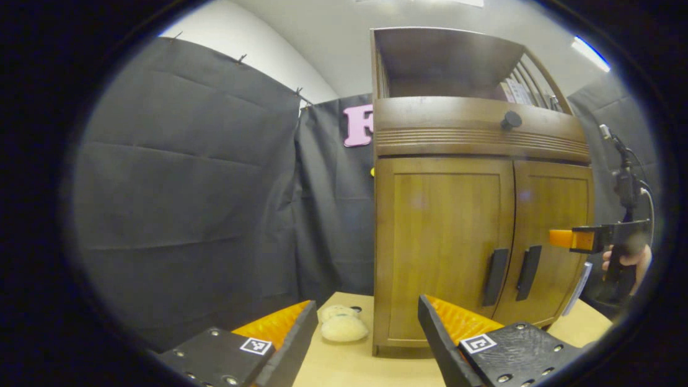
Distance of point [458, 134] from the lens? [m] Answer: About 0.380 metres.
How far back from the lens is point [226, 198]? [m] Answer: Estimated at 0.930 metres.
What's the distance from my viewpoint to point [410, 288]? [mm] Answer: It's about 398 millimetres away.
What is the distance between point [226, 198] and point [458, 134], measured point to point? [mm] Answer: Best guess: 1060 millimetres.
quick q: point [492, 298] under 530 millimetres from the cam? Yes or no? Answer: yes
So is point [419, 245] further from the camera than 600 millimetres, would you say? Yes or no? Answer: no
